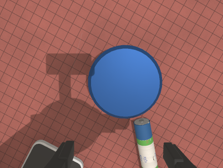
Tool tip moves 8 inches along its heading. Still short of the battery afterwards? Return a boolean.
false
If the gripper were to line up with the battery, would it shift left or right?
right
